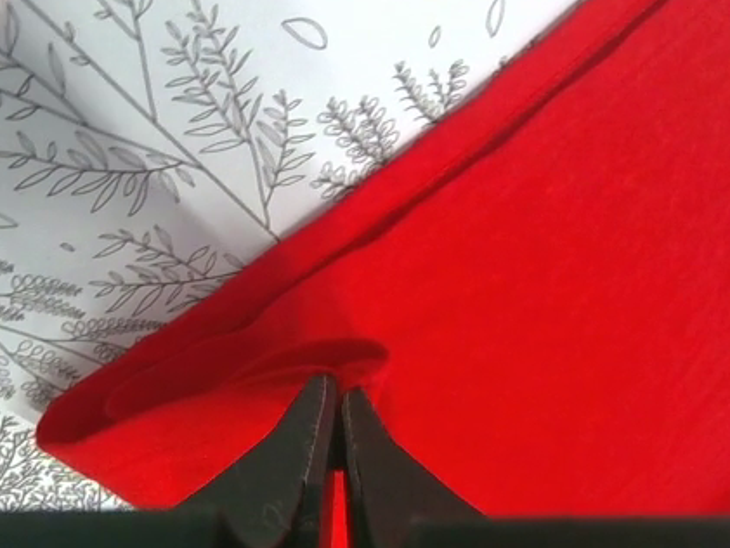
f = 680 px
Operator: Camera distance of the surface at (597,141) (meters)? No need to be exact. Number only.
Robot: 0.21
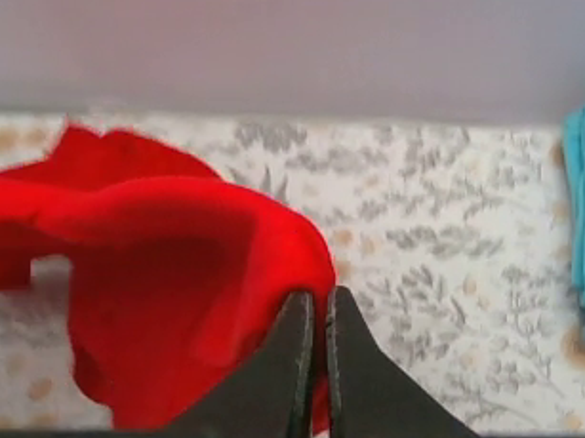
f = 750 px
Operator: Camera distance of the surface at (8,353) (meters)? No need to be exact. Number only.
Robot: 0.68
